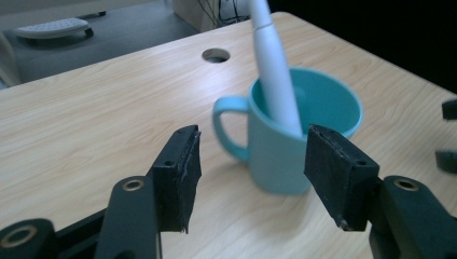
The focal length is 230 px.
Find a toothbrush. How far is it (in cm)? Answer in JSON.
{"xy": [271, 55], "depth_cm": 19.3}
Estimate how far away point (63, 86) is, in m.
0.338
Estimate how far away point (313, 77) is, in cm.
21.5
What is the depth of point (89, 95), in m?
0.327
